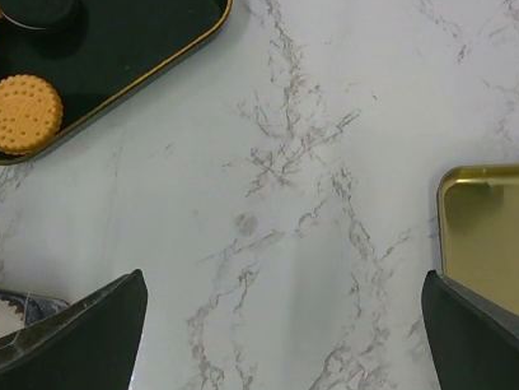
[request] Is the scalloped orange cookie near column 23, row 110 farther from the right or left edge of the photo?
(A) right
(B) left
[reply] (A)
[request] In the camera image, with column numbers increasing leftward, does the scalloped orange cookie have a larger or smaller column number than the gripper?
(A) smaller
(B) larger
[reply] (B)
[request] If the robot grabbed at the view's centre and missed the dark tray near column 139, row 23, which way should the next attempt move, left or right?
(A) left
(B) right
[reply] (A)
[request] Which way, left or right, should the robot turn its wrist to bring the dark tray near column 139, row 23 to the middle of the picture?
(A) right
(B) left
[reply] (B)
